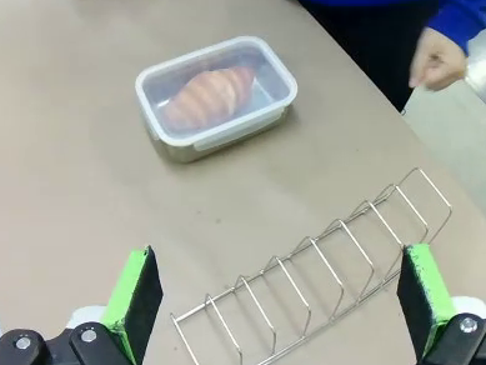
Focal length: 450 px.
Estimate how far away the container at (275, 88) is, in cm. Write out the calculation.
Actual size ~ 19.8 cm
Edge pixels: (146, 122), (289, 72)
Size in pixels = sqrt((289 - 146)**2 + (122 - 72)**2) = 151 px
Depth = focal length * actual size / size in pixels = 450 * 19.8 / 151 = 59.0 cm
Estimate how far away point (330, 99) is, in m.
0.641
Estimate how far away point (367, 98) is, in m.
0.646
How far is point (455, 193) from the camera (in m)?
0.558
